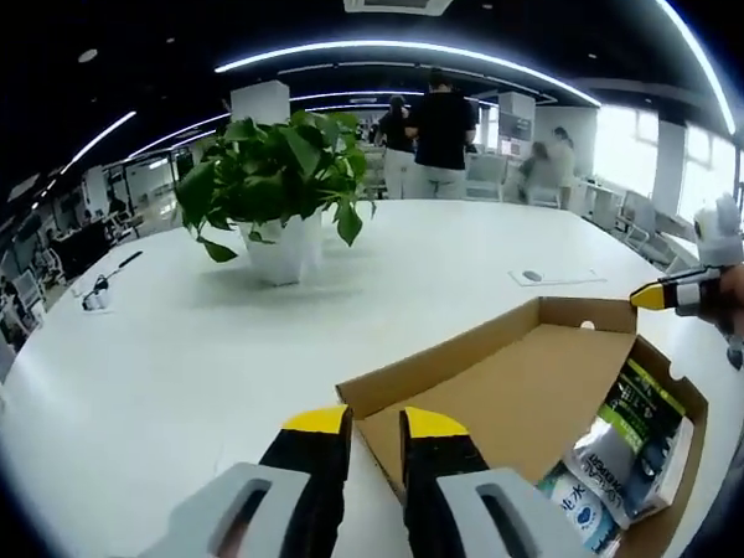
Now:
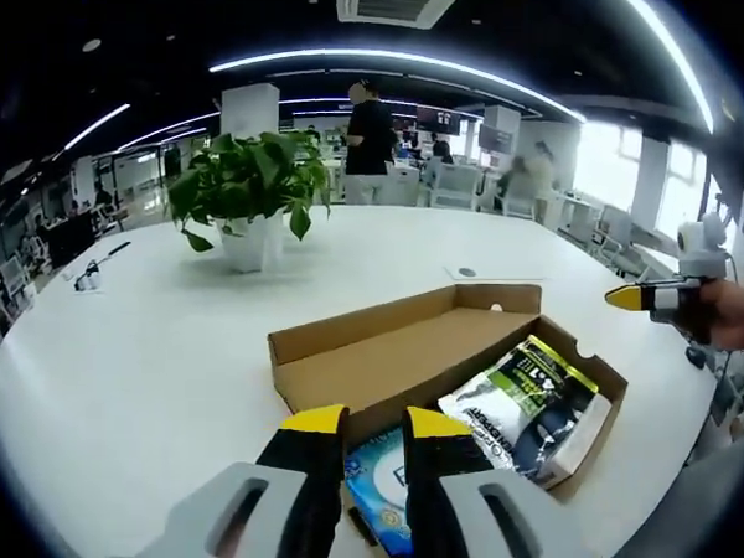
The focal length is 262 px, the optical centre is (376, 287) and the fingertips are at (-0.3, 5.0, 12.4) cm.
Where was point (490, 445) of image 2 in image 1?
[606, 492]
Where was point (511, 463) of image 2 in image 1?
[622, 505]
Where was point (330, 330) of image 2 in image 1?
[412, 370]
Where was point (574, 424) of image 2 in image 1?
[668, 453]
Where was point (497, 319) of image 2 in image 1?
[590, 339]
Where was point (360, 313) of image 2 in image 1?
[447, 345]
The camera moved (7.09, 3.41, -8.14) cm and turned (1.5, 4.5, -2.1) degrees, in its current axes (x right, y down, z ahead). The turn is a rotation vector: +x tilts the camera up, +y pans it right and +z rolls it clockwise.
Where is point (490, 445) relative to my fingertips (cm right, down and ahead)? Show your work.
Same point in image 1: (606, 492)
Lens distortion: too large to triangulate
Depth by eye ≈ 18.4 cm
Right of the camera ≈ 10.0 cm
Down from the camera ≈ 13.9 cm
Offset = (right, down, depth) - fingertips = (10.0, 13.9, 18.4) - (-0.3, 5.0, 12.4) = (10.3, 8.9, 6.0) cm
Would closing now pinch that exact spot? no
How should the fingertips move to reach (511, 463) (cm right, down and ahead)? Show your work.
Same point in image 1: (622, 505)
Lens distortion: too large to triangulate
Depth by eye ≈ 16.7 cm
Right of the camera ≈ 11.7 cm
Down from the camera ≈ 15.2 cm
Offset = (right, down, depth) - fingertips = (11.7, 15.2, 16.7) - (-0.3, 5.0, 12.4) = (12.0, 10.2, 4.3) cm
Would closing now pinch that exact spot? no
